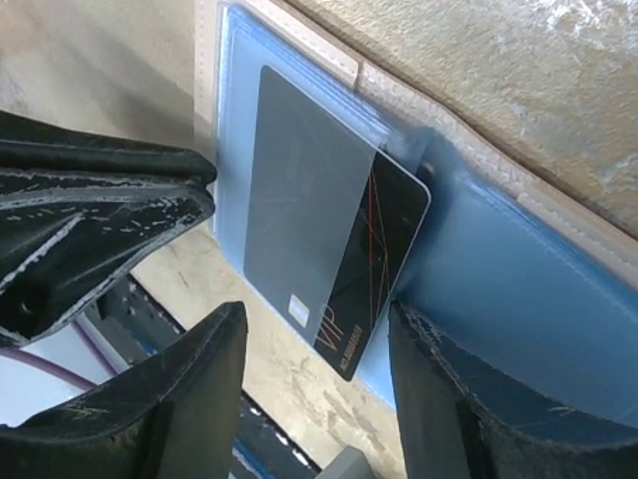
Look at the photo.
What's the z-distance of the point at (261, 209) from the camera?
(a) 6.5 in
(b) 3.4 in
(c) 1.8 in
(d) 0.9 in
a
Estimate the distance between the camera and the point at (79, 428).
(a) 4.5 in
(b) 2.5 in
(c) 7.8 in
b
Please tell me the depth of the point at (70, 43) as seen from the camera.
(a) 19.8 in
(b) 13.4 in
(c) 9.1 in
c
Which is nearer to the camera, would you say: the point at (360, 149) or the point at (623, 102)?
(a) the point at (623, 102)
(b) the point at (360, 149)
a
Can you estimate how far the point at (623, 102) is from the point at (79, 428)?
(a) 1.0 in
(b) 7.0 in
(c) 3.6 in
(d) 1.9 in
c
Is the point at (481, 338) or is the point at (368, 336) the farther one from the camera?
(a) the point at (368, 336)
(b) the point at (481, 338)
a
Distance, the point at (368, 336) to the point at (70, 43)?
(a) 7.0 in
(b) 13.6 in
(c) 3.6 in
a
